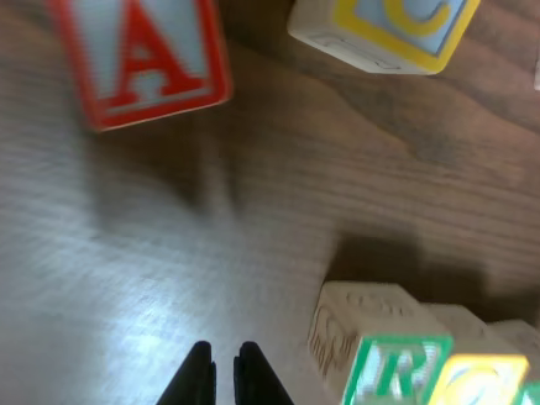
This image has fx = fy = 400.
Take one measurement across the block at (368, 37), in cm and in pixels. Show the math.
Real size ≈ 3.8 cm
Endpoints: (295, 37), (460, 37)
Size in pixels = 460 − 295 = 165 px
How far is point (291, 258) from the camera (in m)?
0.133
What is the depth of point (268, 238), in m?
0.129
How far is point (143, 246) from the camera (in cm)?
12.4
